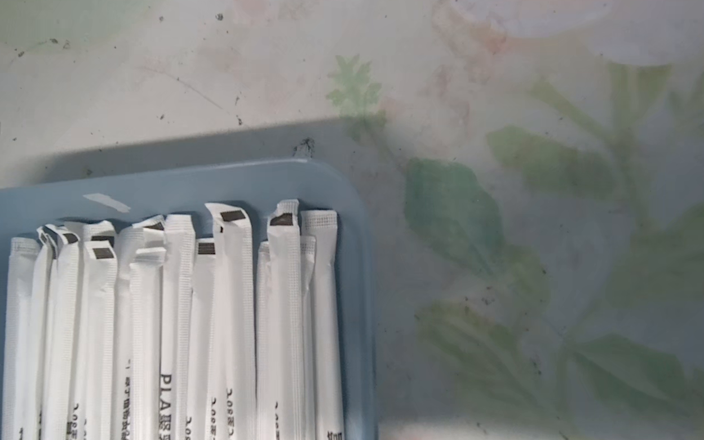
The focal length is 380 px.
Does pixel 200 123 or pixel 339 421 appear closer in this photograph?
pixel 339 421

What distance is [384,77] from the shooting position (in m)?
0.169

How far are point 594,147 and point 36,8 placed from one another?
0.898 ft

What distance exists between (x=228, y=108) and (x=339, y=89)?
51mm

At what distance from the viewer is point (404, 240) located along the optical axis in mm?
159

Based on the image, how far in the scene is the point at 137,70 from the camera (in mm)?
184

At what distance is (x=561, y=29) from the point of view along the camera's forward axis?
0.164 metres

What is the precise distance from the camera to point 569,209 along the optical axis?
6.08 inches

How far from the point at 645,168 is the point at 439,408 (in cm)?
11.2

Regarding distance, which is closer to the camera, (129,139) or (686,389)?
(686,389)

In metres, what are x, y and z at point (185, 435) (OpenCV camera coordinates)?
(-0.070, 0.085, 0.145)

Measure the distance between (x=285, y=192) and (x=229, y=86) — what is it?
0.203 ft

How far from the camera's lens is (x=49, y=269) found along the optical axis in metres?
0.161

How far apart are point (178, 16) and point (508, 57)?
0.150m

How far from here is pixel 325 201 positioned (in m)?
0.157

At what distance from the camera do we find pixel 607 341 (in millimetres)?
146

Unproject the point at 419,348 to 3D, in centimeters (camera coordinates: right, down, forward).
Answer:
(2.6, 4.8, 15.2)

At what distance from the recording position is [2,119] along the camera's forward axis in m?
0.190

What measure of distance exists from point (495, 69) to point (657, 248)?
0.279 ft

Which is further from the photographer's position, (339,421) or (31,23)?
(31,23)

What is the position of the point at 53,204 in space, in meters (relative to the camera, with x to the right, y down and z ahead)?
(-0.125, -0.006, 0.147)
